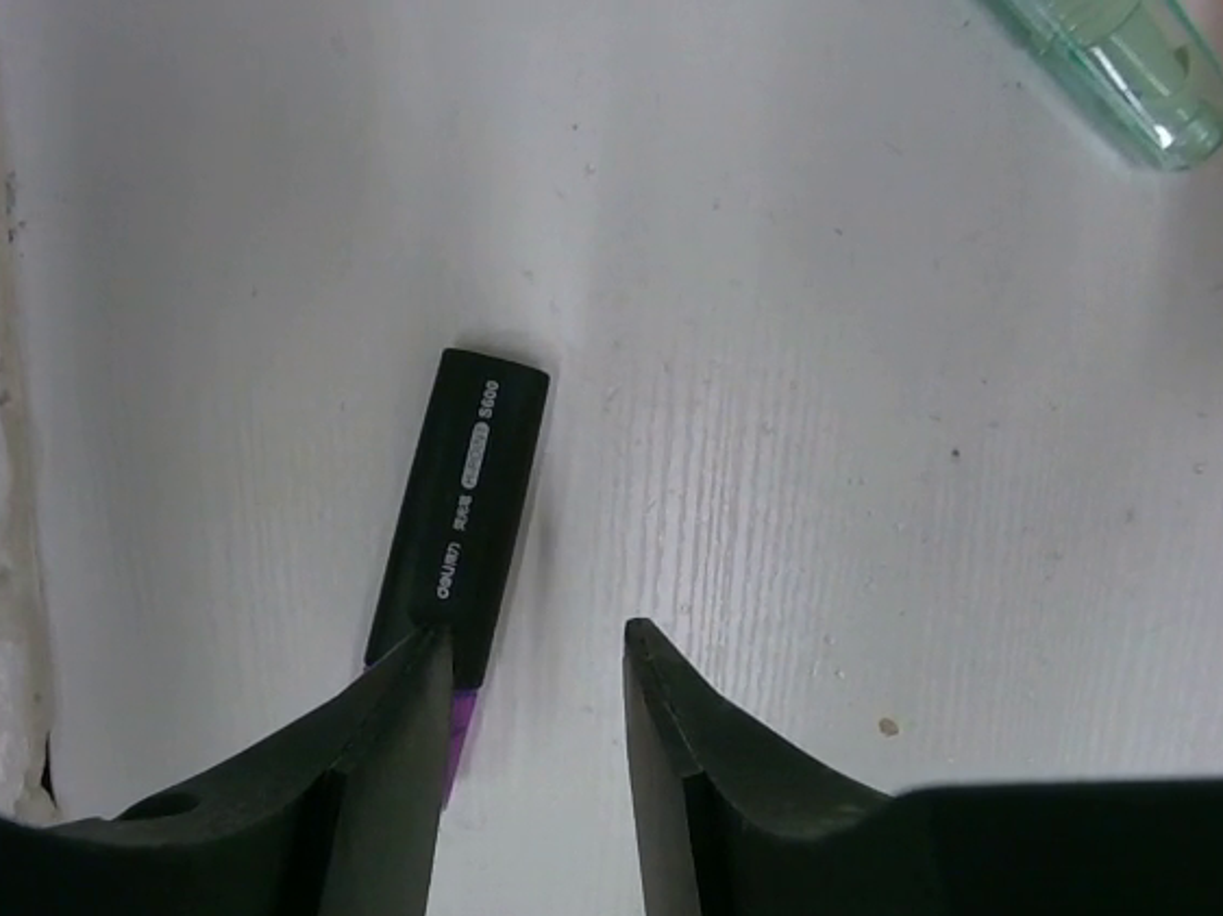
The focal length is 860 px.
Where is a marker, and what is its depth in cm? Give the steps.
Position in the image: (473, 458)
Endpoints: (391, 555), (505, 582)
Size in pixels = sqrt((505 - 391)**2 + (582 - 555)**2) = 117 px
Physical size ~ 2.6 cm
Distance = focal length * physical size / size in pixels = 860 * 2.6 / 117 = 19.1 cm
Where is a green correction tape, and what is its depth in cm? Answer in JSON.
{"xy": [1132, 59], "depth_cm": 17.6}
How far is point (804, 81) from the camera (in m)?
0.183
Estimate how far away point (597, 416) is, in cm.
19.5
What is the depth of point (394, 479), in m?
0.195
